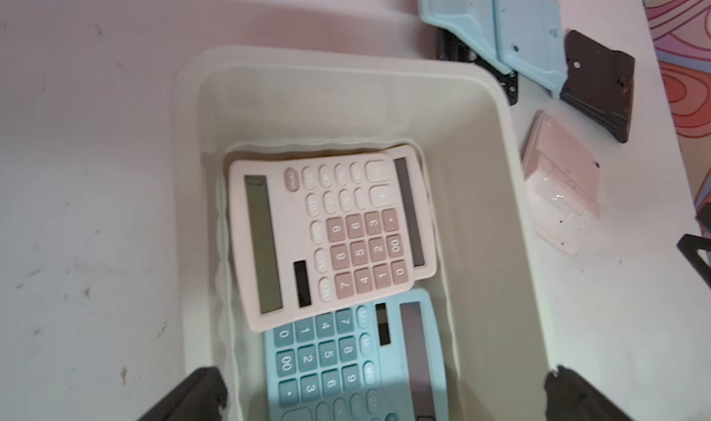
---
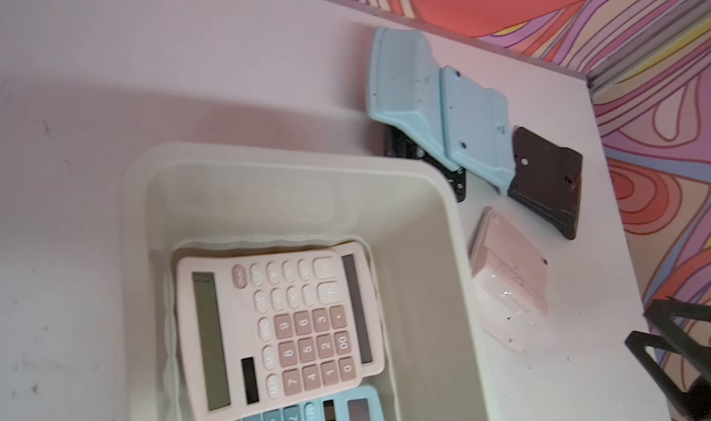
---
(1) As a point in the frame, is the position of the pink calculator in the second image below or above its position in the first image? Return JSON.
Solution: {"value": "below"}
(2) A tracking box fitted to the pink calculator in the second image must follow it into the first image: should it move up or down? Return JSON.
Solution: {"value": "up"}
